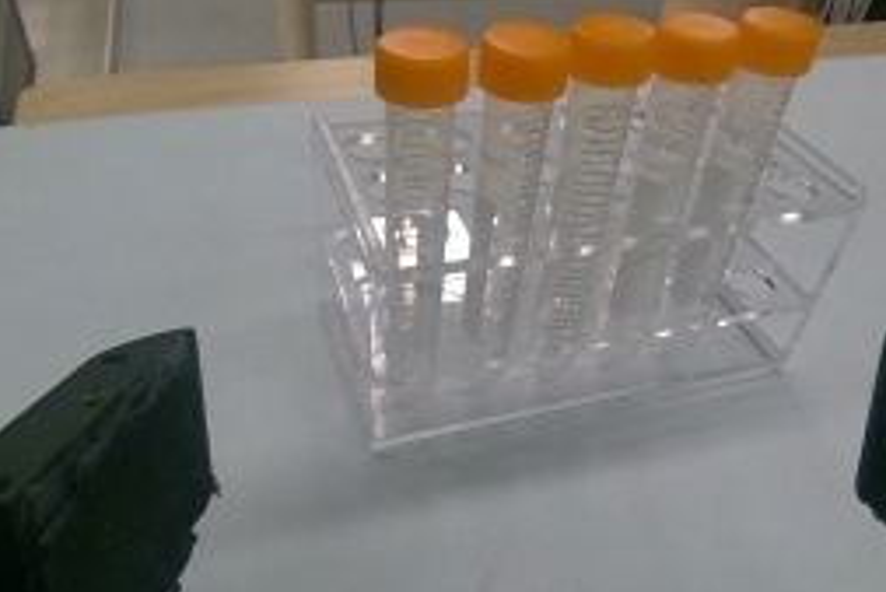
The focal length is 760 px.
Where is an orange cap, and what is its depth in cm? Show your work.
Pixel: (421, 57)
Endpoints: (376, 68), (467, 68)
Apparent span = 467 − 376 = 91 px
Actual span ≈ 2.0 cm
Depth = focal length × actual span ÷ apparent span = 760 × 2.0 ÷ 91 = 16.7 cm
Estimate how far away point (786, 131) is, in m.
0.252
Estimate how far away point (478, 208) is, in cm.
20.0
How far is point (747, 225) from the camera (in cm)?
22.2
